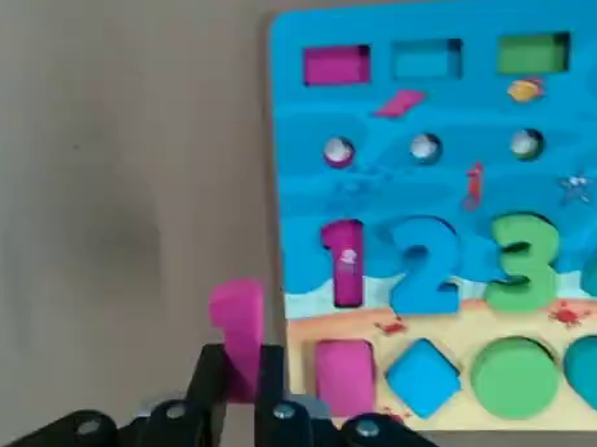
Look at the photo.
Say the depth of point (96,32).
Answer:
18.9cm
Please determine how far apart point (201,8) and point (128,75) are.
Answer:
3.9cm
So how far is point (99,266) from point (67,275)?
Answer:
1.6cm
Please report how much more distance separates the camera from point (99,266) than from point (237,339).
Answer:
6.8cm
Looking at this photo, what's the depth of point (128,75)?
Answer:
19.3cm
Depth estimate for point (67,275), please.
Answer:
21.6cm
Tell me how far it is between point (467,249) and point (96,32).
Answer:
16.8cm
